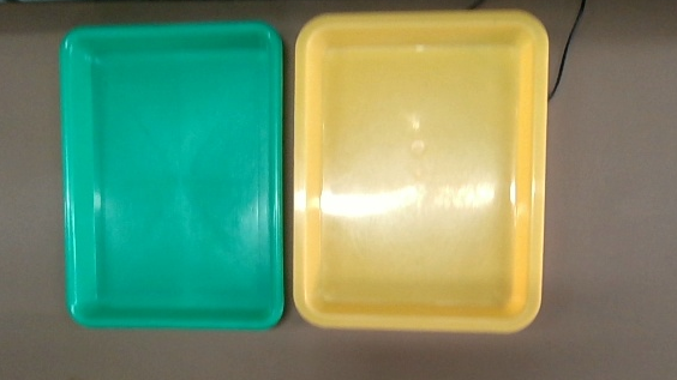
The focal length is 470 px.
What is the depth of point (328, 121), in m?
0.518
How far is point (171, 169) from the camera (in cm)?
53.5
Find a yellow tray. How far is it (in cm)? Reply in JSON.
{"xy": [420, 114], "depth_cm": 51.2}
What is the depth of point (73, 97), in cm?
52.2
